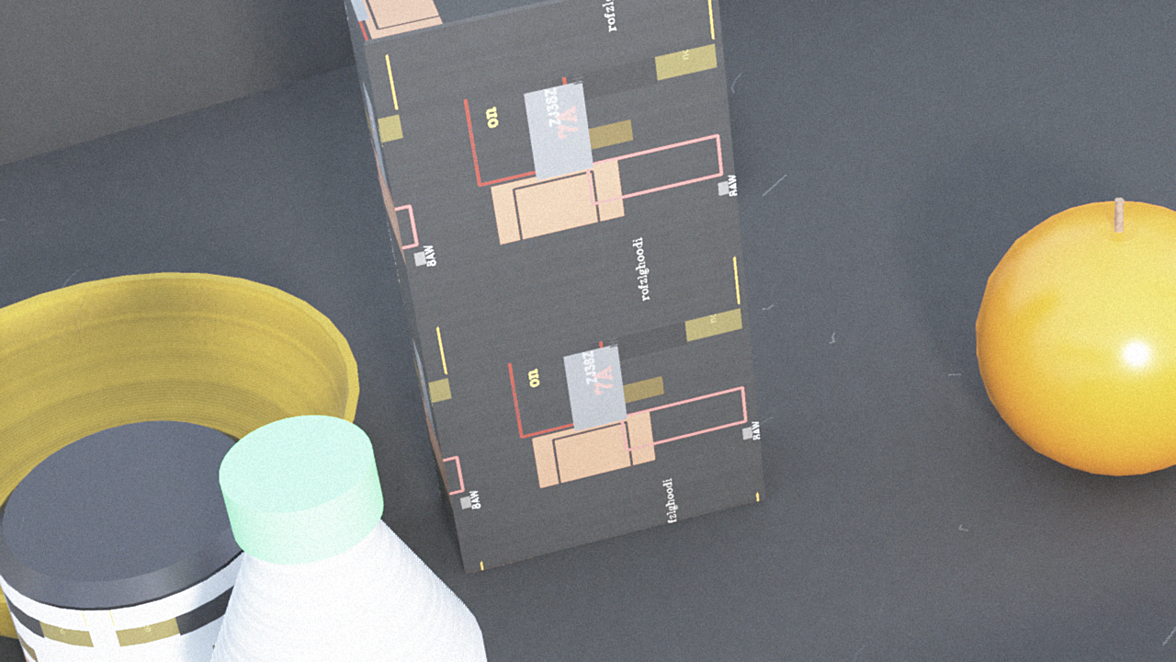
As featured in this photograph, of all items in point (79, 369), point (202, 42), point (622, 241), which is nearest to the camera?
point (622, 241)

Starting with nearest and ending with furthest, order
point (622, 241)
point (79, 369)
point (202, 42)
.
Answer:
point (622, 241) < point (79, 369) < point (202, 42)

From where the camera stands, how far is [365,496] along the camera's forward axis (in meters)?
0.46

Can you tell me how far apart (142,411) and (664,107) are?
0.746 feet

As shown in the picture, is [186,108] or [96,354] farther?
[186,108]

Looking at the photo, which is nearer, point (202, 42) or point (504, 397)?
point (504, 397)

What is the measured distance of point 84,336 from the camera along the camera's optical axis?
770 millimetres

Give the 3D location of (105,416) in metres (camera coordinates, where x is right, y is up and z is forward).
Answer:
(-0.154, -0.027, 0.769)

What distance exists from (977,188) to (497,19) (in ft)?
0.93

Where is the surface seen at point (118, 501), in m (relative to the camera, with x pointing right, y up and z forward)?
(-0.108, -0.039, 0.554)

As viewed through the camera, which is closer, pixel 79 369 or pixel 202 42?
pixel 79 369

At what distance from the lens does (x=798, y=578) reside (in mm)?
688

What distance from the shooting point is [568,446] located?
2.259 feet

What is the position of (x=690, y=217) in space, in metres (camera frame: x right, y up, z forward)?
(0.028, 0.031, 0.656)

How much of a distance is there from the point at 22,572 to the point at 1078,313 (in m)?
0.30

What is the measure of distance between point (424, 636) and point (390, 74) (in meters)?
0.18

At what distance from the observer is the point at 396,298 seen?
829mm

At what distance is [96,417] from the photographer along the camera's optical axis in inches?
30.24

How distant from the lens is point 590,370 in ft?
2.22

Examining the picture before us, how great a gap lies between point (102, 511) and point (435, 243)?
0.429 ft

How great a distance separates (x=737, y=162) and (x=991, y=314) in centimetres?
20.4

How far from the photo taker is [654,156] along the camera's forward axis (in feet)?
2.11

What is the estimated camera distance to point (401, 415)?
0.77 meters
